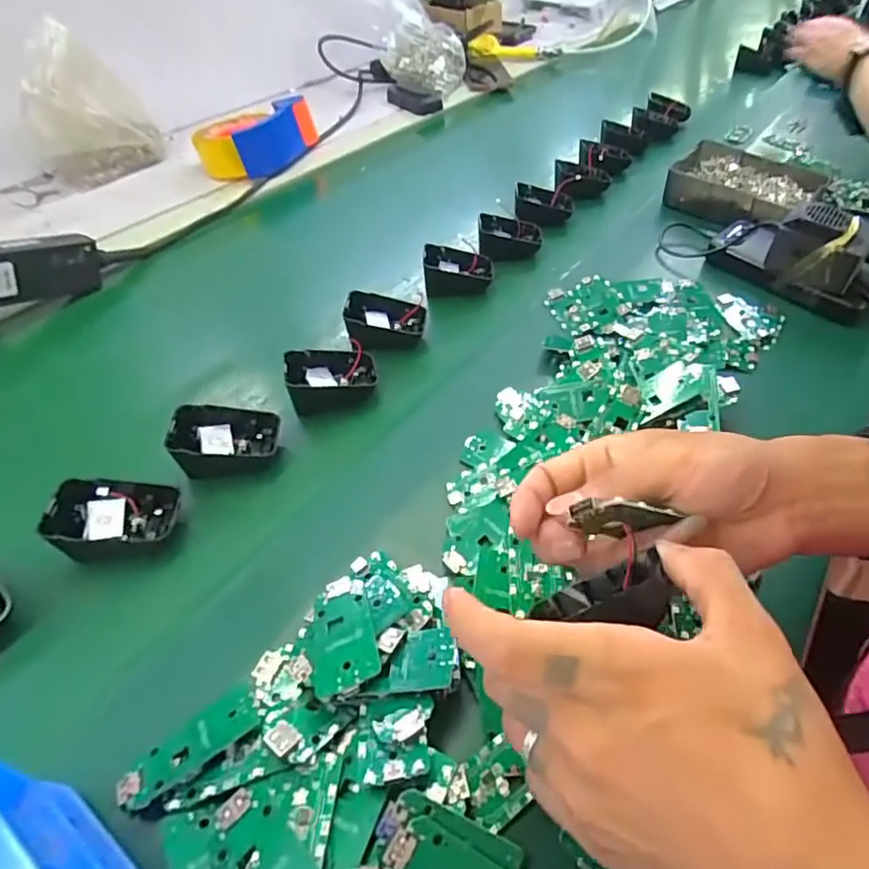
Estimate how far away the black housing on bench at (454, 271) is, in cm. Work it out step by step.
Opposite edges: (423, 271), (493, 271)
True span ≈ 6.8 cm
Span in the image = 493 − 423 = 70 px
Focal length ≈ 590 px
Depth = focal length × true span / span in the image = 590 × 6.8 / 70 = 57.3 cm
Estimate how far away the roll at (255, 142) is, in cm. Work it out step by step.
Opposite edges: (201, 163), (313, 120)
True span ≈ 16.0 cm
Span in the image = √((313 − 201)² + (163 − 120)²) = 120 px
Depth = focal length × true span / span in the image = 590 × 16.0 / 120 = 78.7 cm
